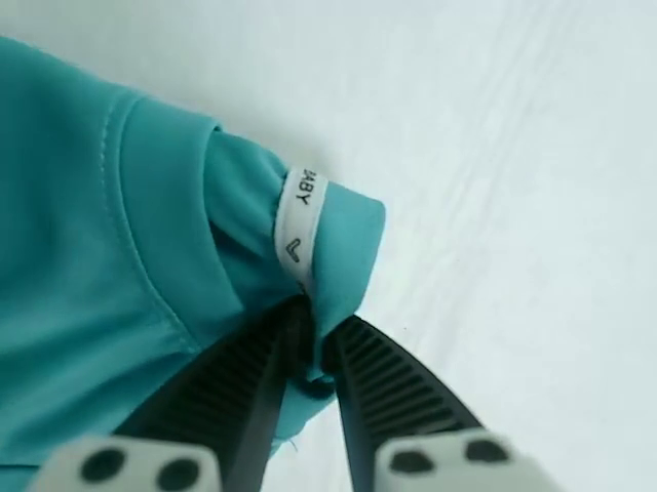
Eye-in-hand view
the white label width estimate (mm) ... 11
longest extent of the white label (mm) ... 29
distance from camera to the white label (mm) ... 124
